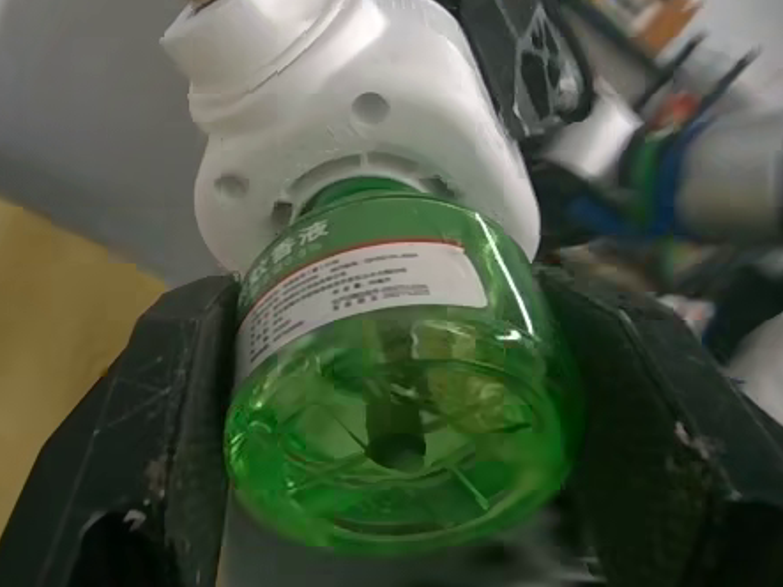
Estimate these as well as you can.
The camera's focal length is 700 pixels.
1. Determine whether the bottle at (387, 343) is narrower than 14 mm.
Nope
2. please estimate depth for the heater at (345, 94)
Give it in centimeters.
10.2 cm
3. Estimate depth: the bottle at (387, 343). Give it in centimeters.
7.1 cm
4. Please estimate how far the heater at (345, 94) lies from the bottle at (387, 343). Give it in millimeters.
44 mm
